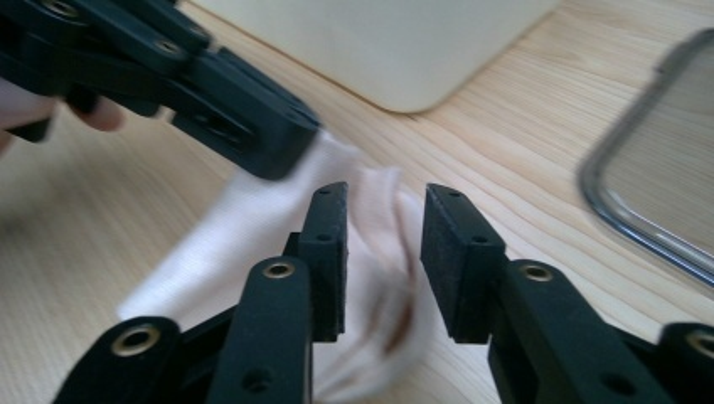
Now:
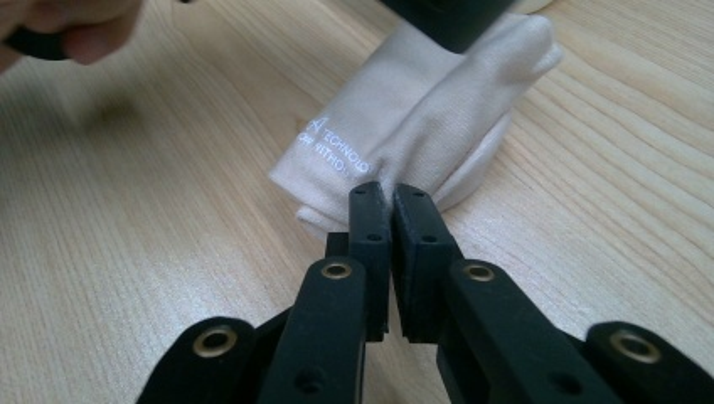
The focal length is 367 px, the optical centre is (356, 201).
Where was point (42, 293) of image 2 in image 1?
out of view
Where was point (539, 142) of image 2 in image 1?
hidden
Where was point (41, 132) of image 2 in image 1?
out of view
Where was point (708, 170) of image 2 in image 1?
[567, 238]
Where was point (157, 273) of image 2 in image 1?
hidden
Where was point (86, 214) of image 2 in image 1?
[27, 330]
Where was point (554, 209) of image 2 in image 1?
hidden
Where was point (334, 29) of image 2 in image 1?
hidden
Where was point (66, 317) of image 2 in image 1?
out of view
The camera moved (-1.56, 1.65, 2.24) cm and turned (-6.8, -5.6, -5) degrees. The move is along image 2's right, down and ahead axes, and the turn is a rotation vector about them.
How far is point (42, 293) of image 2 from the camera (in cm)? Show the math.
In image 1: out of view, so can't triangulate
Estimated depth: about 11.8 cm
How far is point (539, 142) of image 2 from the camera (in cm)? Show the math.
In image 1: hidden, so can't triangulate
Estimated depth: about 13.3 cm
